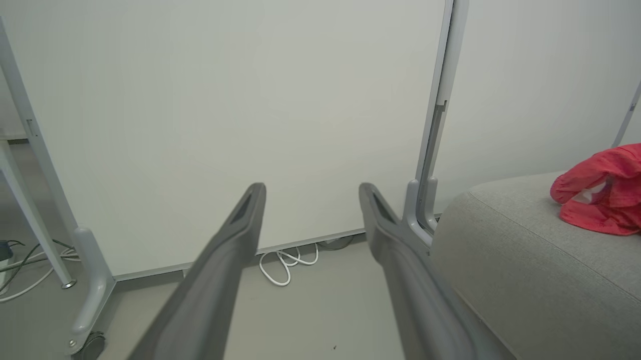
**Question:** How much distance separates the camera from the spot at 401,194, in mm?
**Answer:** The spot at 401,194 sits 846mm from the camera.

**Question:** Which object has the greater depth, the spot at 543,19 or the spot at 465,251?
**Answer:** Between the spot at 465,251 and the spot at 543,19, the one that lies farther from the camera is the spot at 543,19.

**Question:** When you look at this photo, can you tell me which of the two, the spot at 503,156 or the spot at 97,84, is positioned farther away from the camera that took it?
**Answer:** Of the two, the spot at 503,156 and the spot at 97,84, the farther is the spot at 503,156.

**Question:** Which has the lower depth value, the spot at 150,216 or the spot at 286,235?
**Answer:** Between the spot at 150,216 and the spot at 286,235, the one that comes first in depth is the spot at 150,216.

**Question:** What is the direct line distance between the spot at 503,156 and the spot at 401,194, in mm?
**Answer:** The direct distance between the spot at 503,156 and the spot at 401,194 works out to 443mm.

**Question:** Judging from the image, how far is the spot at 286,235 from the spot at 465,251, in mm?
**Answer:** The straight-line distance between the spot at 286,235 and the spot at 465,251 is 486mm.

